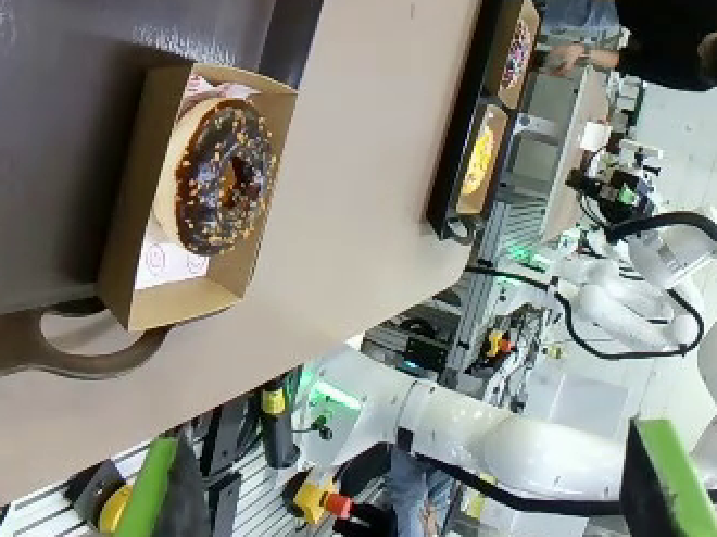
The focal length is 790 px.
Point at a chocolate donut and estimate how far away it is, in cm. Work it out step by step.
Position in the image: (220, 159)
Endpoints: (197, 253), (237, 102)
Apparent size = sqrt((237 - 197)^2 + (253 - 102)^2) = 156 px
Real size ≈ 8.9 cm
Depth = focal length * real size / apparent size = 790 * 8.9 / 156 = 45.1 cm
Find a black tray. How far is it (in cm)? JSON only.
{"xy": [74, 1], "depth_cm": 33.3}
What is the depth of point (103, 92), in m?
0.37
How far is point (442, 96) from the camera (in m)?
0.90
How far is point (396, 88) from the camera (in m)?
0.77
